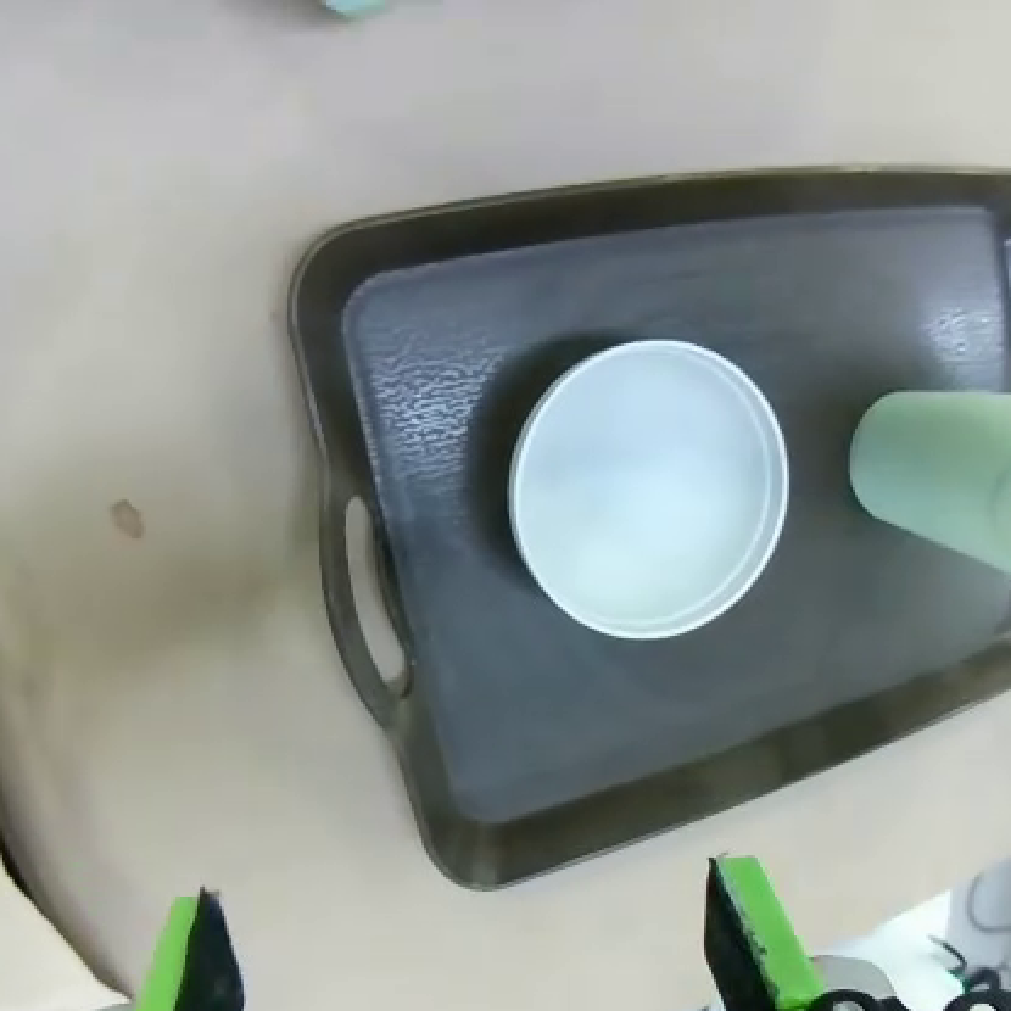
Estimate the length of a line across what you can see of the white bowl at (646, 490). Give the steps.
Real span ≈ 11.4 cm
Edge pixels: (649, 342), (649, 639)
Span in the image = 639 - 342 = 297 px
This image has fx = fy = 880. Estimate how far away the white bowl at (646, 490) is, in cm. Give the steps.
Distance from the camera = focal length × real span / span in the image = 880 × 11.4 / 297 = 33.8 cm
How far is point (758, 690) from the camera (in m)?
0.433
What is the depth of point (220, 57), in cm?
28.6
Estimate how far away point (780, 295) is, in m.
0.381
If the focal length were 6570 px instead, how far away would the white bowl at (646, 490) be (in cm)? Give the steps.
Distance from the camera = focal length × real span / span in the image = 6570 × 11.4 / 297 = 252.2 cm
